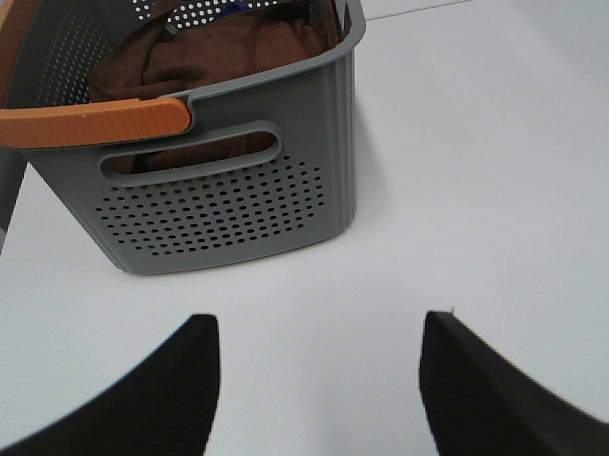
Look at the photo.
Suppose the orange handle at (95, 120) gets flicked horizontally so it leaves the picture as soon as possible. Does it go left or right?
left
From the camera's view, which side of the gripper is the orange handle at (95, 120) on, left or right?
left
